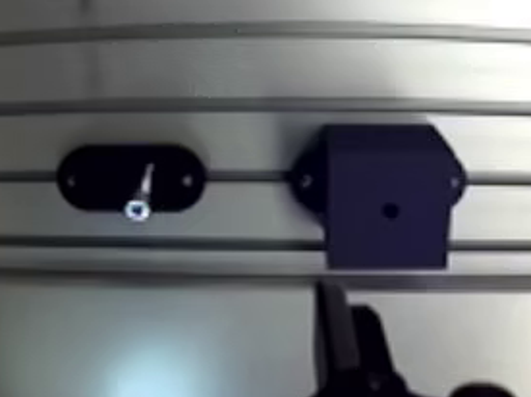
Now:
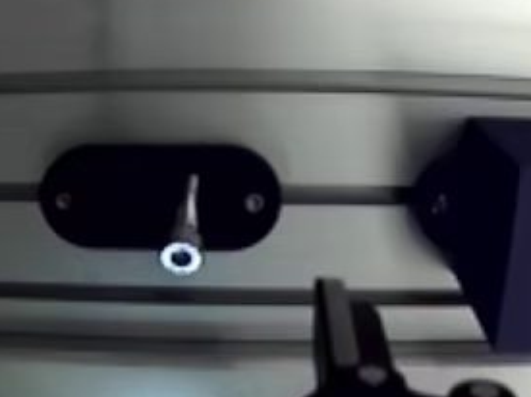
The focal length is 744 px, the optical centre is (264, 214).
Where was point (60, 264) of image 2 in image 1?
[70, 222]
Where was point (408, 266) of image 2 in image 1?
[292, 223]
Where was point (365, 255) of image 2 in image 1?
[264, 215]
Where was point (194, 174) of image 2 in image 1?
[150, 163]
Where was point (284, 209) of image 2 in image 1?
[208, 184]
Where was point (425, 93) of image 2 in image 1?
[297, 110]
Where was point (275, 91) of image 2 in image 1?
[201, 111]
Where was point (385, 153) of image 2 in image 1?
[271, 149]
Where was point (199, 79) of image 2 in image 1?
[156, 104]
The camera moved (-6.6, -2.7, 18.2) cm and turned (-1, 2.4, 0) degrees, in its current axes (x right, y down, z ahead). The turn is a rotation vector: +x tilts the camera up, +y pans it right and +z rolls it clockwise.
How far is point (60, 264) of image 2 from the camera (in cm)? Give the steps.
Same point in image 1: (70, 222)
Lens distortion: too large to triangulate
Estimated depth ≈ 33.4 cm
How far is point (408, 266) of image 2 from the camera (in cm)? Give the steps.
Same point in image 1: (292, 223)
Lens distortion: small
Corrected for the turn = (292, 223) rotated by (1, -2.4, 0) degrees = (261, 210)
Shift in x = 261 − 408 = -147 px
Pixels from centre = 261 − 264 = -3 px
Depth = (focal length × move right − pixels from centre × move ahead) / shift = (744 × (-6.6) − (-3) × 18.2) / (-147) = (-4910.4 − (-54.6)) / (-147) = -4855.8 / (-147) = 33.0 cm
